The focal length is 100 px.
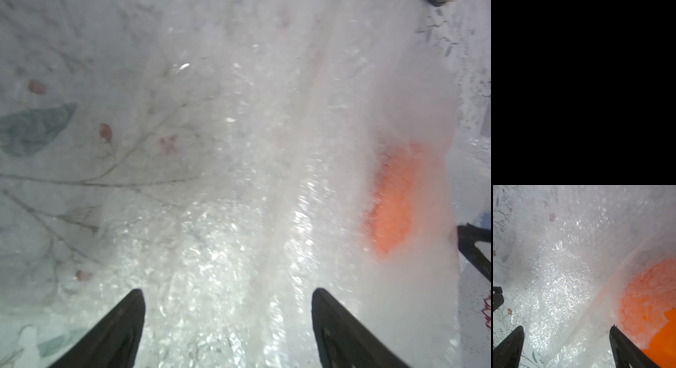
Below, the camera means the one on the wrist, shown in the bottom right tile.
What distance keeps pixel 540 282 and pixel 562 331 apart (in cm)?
10.9

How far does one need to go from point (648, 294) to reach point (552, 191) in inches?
9.92

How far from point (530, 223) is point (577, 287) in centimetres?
18.0

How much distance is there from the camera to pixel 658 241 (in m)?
0.167

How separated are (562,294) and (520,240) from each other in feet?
0.544

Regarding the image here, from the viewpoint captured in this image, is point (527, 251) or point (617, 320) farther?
point (527, 251)

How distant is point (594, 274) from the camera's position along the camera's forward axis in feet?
0.626

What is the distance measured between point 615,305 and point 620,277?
45 millimetres

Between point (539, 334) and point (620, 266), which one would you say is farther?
point (539, 334)

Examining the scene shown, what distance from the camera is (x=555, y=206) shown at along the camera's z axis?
20.4 centimetres

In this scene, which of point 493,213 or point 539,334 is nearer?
point 539,334

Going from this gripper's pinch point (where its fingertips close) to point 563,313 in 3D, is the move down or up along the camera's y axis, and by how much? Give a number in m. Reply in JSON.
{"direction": "down", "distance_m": 0.024}

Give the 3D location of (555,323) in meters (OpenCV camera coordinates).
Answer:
(-0.062, 0.094, 0.215)

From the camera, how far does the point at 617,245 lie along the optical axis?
180 mm

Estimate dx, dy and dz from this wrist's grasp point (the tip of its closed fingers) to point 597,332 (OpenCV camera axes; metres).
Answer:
(0.039, 0.044, 0.099)

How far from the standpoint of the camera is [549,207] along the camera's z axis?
0.207 meters

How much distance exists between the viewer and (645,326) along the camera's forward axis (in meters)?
0.176

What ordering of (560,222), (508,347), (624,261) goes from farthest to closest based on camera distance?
1. (560,222)
2. (624,261)
3. (508,347)

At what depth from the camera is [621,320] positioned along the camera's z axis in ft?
0.601

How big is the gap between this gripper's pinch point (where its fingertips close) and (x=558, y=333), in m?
0.142

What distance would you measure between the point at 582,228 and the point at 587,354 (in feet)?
0.730

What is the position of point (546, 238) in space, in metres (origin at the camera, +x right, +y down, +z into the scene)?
(-0.084, -0.079, 0.212)

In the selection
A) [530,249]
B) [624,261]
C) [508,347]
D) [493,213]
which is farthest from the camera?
[493,213]

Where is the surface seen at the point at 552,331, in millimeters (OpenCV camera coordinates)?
(-71, 112, 218)

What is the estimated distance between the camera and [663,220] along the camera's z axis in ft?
0.541

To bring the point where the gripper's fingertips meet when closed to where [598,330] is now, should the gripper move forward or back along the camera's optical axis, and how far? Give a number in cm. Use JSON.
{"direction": "forward", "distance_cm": 9.9}

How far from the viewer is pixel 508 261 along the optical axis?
0.797ft
